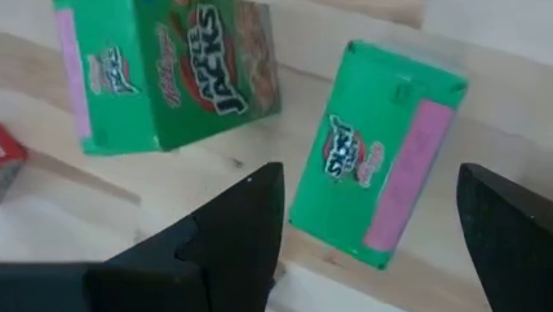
* **the green box at (x=397, y=96) grip opening:** 1.6 in
* **the green box at (x=397, y=96) max extent:** 2.8 in
